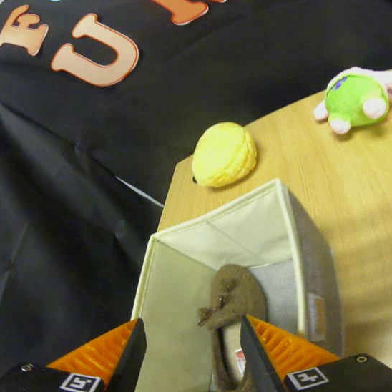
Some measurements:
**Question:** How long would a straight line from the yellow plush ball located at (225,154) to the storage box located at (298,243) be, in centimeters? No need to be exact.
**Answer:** 34 centimeters

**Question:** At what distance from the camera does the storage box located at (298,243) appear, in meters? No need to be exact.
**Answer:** 0.16 meters

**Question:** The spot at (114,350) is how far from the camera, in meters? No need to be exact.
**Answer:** 0.09 meters

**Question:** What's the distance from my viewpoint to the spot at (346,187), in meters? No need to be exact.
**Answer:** 0.33 meters

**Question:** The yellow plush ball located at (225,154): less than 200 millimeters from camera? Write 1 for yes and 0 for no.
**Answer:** 0

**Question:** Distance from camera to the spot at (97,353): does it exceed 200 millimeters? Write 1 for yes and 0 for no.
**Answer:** 0

